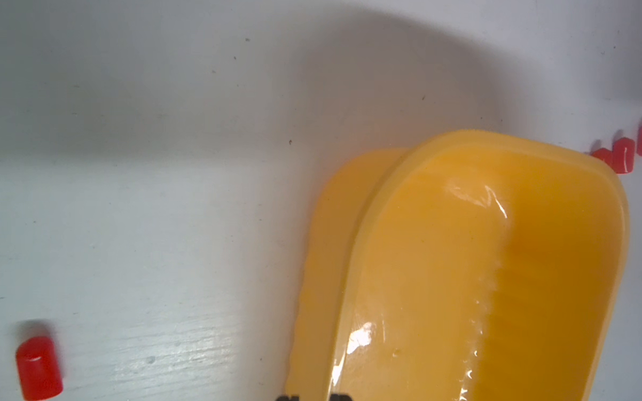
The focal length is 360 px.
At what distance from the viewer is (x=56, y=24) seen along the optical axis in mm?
129

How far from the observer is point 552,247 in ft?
0.687

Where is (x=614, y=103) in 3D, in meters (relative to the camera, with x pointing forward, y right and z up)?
(0.267, 0.215, 0.067)

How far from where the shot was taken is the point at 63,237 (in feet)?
0.461

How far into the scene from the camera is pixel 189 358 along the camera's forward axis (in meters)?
0.170

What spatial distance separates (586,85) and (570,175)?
0.393ft

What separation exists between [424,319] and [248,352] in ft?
0.360

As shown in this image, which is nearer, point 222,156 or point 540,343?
point 222,156

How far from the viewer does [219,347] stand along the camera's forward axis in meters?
0.175

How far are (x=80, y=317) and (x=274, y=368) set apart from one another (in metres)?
0.094

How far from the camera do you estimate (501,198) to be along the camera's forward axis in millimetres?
225

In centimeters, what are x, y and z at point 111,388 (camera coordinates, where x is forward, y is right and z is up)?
(15.8, -9.4, -7.9)

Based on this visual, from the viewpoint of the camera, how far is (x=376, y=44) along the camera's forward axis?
0.181m

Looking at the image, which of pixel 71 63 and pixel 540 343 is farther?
pixel 540 343

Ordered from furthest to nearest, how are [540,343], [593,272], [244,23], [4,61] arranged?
1. [540,343]
2. [593,272]
3. [244,23]
4. [4,61]

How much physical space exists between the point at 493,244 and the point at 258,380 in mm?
165

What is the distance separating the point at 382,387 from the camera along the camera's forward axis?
22.0cm

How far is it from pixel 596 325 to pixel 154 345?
0.224m

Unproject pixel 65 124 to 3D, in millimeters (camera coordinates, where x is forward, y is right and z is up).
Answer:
(135, -96, 27)

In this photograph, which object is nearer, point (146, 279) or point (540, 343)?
point (146, 279)

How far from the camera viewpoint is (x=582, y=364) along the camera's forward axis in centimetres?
19.4

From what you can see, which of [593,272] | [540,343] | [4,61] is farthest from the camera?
[540,343]

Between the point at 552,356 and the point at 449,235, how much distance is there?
0.282 feet
